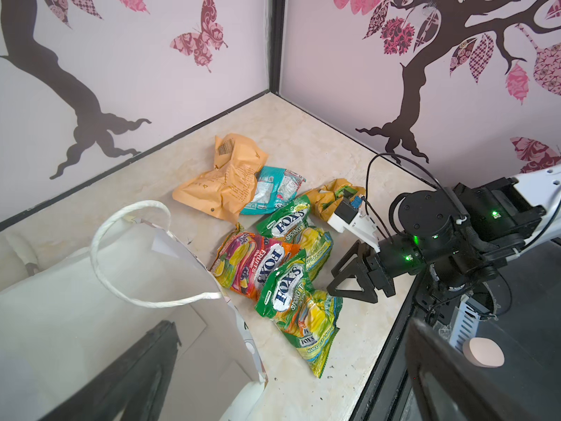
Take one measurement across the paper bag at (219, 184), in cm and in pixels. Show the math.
Actual size ≈ 21.5 cm
Edge pixels: (202, 211), (249, 139)
Size in the image = √((249 - 202)² + (211 - 139)²) = 86 px
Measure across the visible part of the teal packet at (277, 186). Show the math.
Actual size ≈ 12.4 cm
Edge pixels: (264, 214), (286, 169)
Size in the image = √((286 - 264)² + (214 - 169)²) = 50 px
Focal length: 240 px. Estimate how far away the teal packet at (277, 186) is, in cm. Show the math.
Depth = focal length × actual size / size in the image = 240 × 12.4 / 50 = 59.5 cm
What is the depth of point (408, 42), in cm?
59.7
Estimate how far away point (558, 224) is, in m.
0.317
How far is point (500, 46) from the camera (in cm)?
49.3
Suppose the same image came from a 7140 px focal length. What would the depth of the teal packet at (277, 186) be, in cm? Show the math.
Depth = focal length × actual size / size in the image = 7140 × 12.4 / 50 = 1770.7 cm
